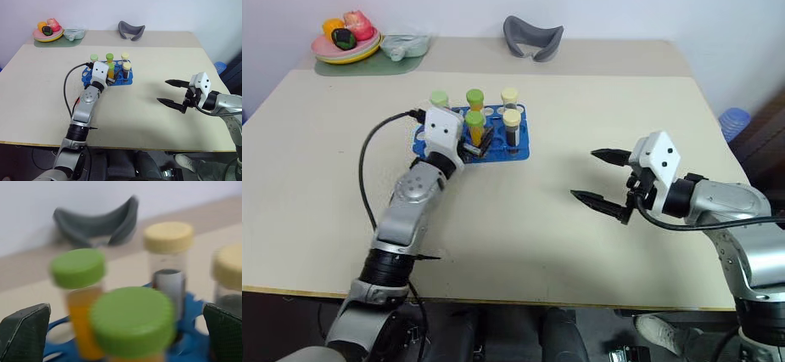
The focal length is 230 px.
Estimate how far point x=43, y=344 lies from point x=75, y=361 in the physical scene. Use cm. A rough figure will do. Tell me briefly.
Close to 9 cm.
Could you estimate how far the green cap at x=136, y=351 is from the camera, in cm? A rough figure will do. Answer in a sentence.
It's about 9 cm away.
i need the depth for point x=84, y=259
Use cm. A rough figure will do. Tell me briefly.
About 14 cm.
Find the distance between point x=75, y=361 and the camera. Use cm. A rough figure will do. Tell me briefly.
About 17 cm from the camera.
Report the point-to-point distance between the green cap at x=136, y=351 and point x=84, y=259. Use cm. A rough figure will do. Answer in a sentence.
It comes to 7 cm.
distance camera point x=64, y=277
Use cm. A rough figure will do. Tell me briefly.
Roughly 14 cm from the viewpoint.
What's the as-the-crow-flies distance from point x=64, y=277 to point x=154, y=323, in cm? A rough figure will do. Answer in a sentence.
I get 7 cm.
